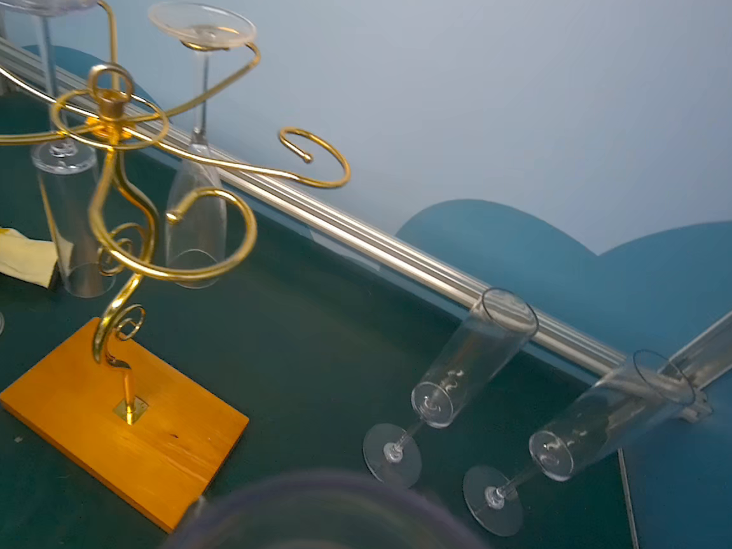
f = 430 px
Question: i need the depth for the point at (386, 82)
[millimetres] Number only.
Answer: 555

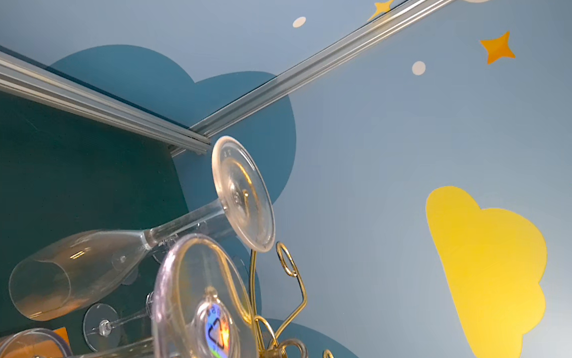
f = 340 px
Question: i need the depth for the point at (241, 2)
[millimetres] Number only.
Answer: 491

